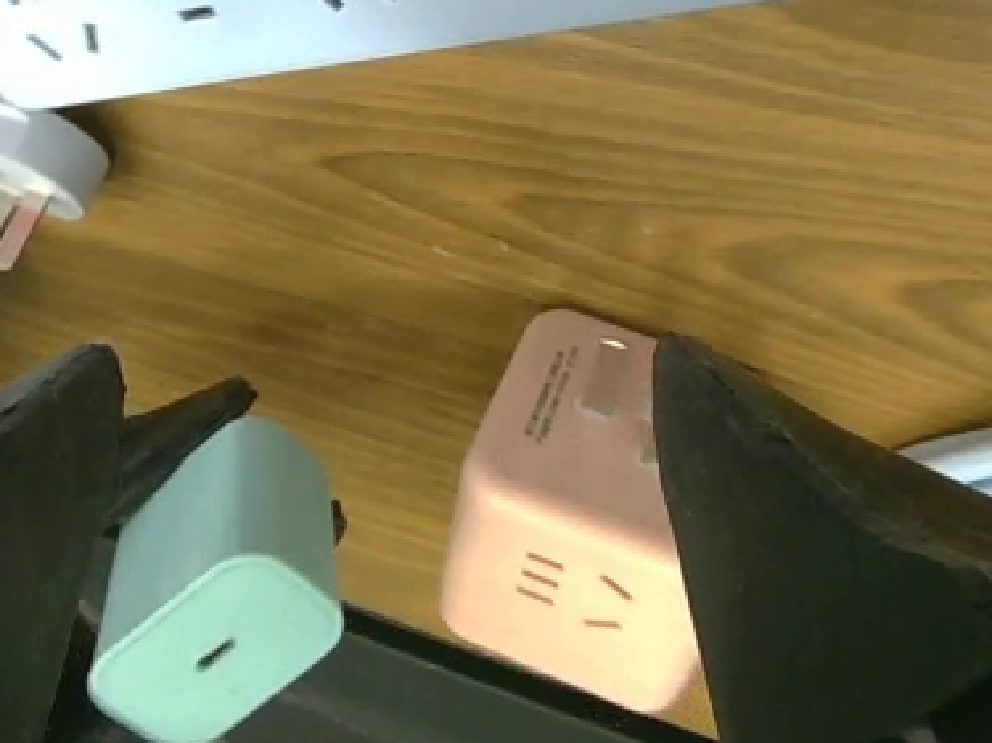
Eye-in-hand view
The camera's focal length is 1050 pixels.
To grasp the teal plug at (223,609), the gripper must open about 5.4 cm.
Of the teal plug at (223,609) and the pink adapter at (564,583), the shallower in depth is the teal plug.
